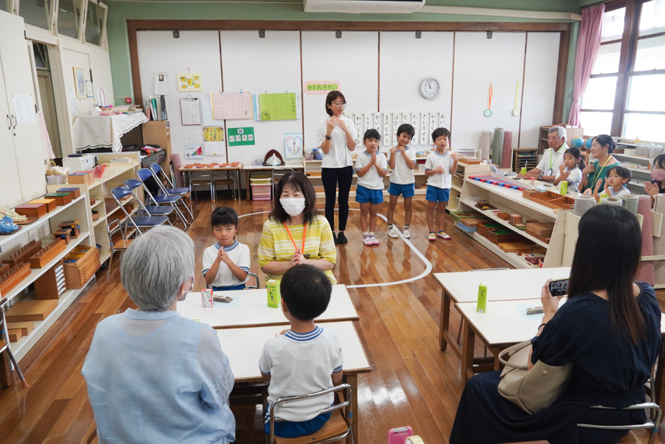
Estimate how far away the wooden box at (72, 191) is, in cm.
442.6
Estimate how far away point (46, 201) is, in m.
4.012
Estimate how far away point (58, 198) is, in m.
4.221
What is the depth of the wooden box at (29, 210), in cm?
376.4
